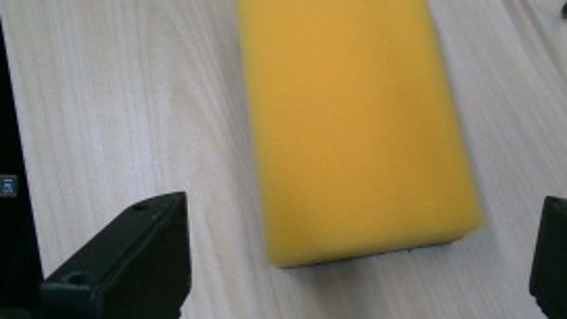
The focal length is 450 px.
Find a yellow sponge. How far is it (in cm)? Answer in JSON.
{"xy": [367, 188], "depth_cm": 14.6}
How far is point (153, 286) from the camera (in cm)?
7.8
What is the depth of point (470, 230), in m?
0.145
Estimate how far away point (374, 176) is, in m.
0.147
